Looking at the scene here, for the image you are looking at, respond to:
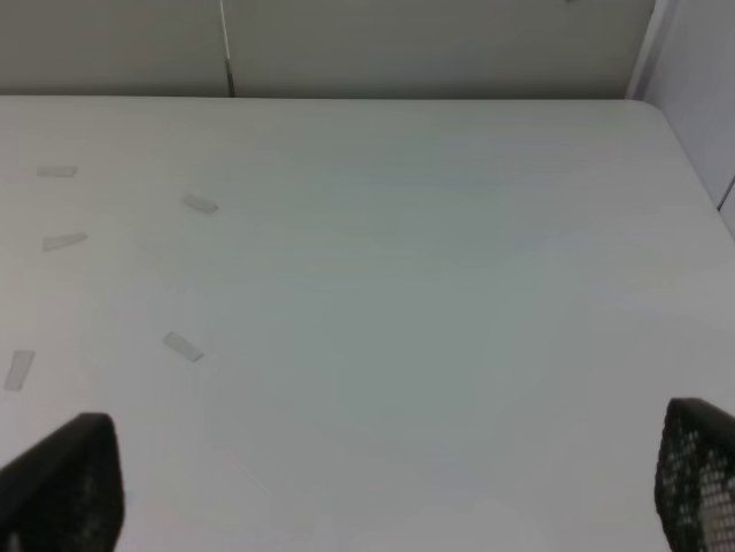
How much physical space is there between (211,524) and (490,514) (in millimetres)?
154

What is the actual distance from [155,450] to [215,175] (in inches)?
10.13

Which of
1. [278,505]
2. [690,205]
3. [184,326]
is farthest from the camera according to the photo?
[690,205]

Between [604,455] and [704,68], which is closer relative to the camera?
[604,455]

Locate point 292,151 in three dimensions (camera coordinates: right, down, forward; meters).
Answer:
(-0.069, -0.111, 0.618)

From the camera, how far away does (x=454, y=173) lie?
1.984 ft

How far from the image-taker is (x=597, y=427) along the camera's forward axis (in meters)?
0.43

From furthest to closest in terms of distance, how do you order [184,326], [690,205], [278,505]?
[690,205], [184,326], [278,505]

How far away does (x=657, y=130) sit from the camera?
66.0 centimetres

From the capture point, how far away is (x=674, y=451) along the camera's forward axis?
109 millimetres

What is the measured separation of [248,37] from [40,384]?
37.3 cm

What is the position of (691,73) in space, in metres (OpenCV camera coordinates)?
(0.289, -0.184, 0.636)

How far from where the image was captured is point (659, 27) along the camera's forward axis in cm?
67.5

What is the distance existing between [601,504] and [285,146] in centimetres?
39.0

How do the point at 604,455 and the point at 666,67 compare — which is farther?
the point at 666,67

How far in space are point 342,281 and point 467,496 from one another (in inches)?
7.16

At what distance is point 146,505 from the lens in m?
0.39

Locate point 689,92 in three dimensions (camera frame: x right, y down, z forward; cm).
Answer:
(28.9, -16.8, 64.1)

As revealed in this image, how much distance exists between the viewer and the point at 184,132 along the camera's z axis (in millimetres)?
630

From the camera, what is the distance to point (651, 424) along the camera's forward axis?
0.44m

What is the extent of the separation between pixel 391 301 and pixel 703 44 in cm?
37.1

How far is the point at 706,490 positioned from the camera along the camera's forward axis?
0.328ft
